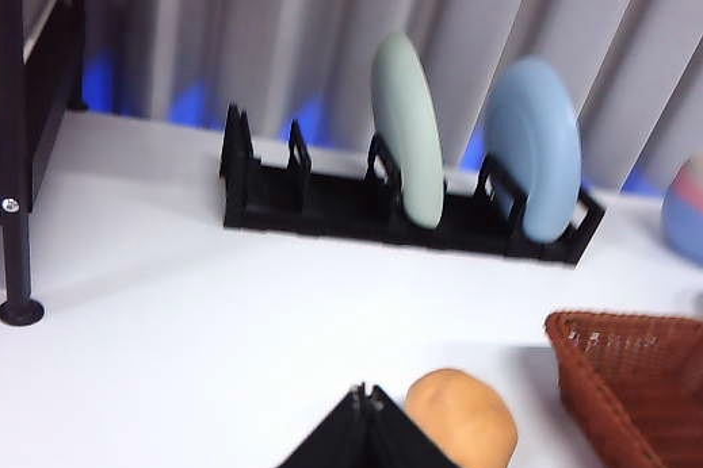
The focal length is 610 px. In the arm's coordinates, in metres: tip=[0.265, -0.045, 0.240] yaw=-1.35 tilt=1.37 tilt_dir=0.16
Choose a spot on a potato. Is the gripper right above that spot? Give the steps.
Potato: pixel (465, 421)
Spot straight below the gripper: below the picture
Error right in the picture ≈ 0.101 m
Error up in the picture ≈ 0.164 m
Picture right, in the arm's axes = (cos(yaw), sin(yaw)) = (cos(-1.35), sin(-1.35)) = (0.219, -0.976)
Picture up, in the arm's axes = (-sin(yaw), cos(yaw)) = (0.976, 0.219)
Move = error right · picture right + error up · picture up = 0.101 · (0.219, -0.976) + 0.164 · (0.976, 0.219) = (0.182, -0.063) m
Goal = tip + move = (0.265, -0.045) + (0.182, -0.063) = (0.447, -0.108) m
Length of the move = √(0.182² + (-0.063)²) = 0.193 m
Lined up (within 0.02 m)? 0.193 ≥ 0.02, so no
